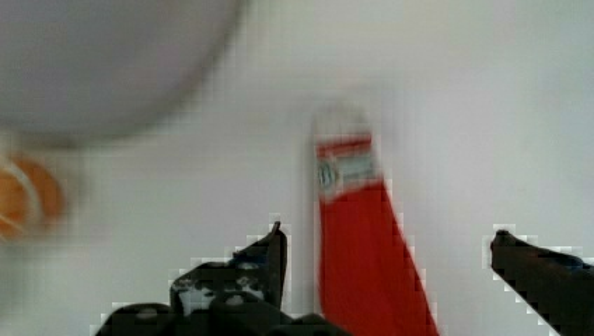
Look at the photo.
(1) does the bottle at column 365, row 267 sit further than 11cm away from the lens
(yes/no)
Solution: yes
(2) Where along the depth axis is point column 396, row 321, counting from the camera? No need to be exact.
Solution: 24cm
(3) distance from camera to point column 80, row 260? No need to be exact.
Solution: 26cm
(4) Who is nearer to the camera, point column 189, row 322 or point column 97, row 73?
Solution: point column 189, row 322
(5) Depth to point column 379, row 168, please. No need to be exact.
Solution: 26cm
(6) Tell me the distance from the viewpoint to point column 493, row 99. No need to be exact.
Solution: 27cm
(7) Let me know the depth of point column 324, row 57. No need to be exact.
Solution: 27cm
